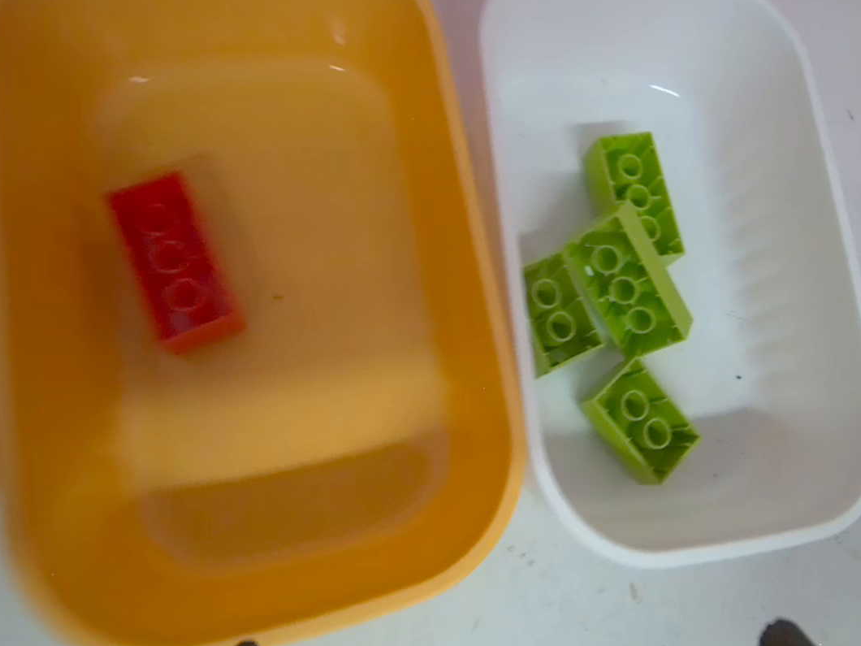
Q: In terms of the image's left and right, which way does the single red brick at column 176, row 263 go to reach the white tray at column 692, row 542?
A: right
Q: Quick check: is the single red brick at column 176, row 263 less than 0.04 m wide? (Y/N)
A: Y
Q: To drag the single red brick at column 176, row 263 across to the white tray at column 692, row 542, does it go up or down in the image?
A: down
